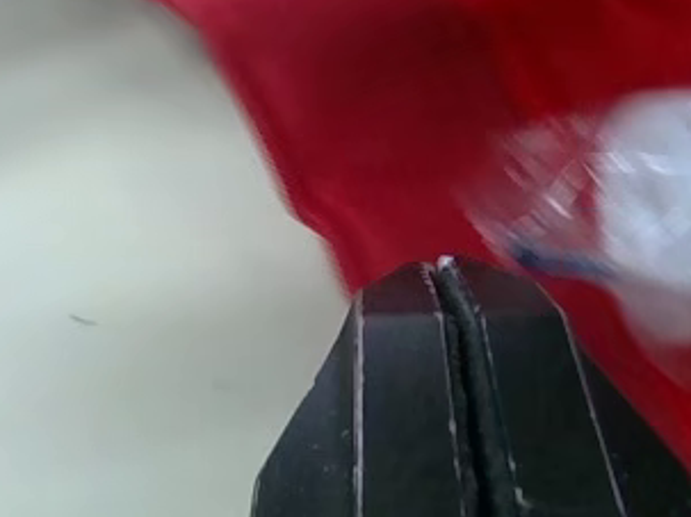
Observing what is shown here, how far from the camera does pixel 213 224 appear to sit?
138mm

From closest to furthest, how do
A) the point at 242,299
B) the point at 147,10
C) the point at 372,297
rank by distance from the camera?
the point at 372,297
the point at 242,299
the point at 147,10

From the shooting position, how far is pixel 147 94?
0.497 feet

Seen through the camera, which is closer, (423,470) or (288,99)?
(423,470)

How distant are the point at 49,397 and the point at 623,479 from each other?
0.284ft

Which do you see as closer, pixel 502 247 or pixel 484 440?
pixel 484 440

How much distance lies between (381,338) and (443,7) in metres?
0.09

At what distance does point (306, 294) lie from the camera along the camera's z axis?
13.0cm

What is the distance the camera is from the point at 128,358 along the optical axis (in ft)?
0.41

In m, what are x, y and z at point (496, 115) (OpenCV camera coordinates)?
(0.022, -0.021, 0.131)

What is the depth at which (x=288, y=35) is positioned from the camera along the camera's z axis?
144mm

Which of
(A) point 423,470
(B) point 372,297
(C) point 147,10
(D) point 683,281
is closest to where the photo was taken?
(A) point 423,470

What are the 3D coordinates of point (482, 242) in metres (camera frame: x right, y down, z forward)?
(0.018, -0.002, 0.117)

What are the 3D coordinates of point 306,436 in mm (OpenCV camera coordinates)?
(-3, 13, 67)

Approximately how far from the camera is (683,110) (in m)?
0.11

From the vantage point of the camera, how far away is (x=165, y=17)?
0.16 m

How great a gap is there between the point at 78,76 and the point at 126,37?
1.1cm

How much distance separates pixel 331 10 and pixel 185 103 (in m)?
0.03

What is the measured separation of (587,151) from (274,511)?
7.5 cm

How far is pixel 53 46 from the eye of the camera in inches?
6.22

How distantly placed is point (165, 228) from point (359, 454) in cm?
8.2

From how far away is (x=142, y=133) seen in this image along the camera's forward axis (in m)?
0.15

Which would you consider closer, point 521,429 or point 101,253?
point 521,429
